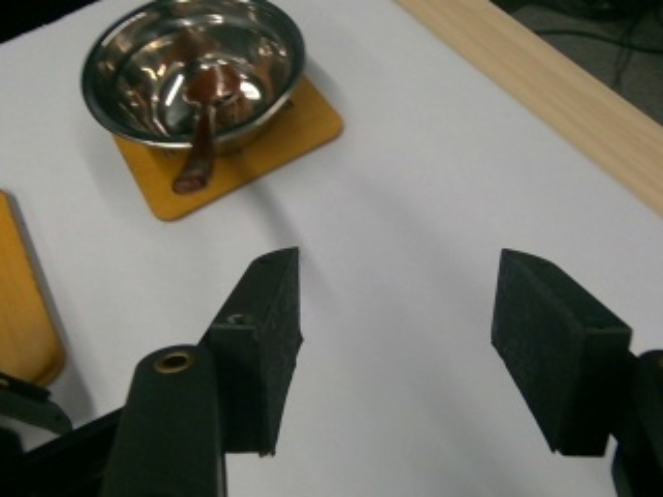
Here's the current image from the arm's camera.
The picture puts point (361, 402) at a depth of 23 cm.
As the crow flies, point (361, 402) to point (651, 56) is 158 cm.
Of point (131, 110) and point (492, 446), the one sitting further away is point (131, 110).
